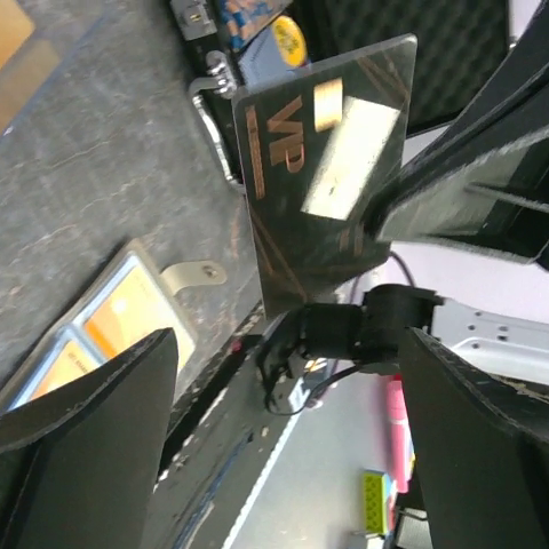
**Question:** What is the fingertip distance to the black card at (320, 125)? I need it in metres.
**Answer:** 0.062

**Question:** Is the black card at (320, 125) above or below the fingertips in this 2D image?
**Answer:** above

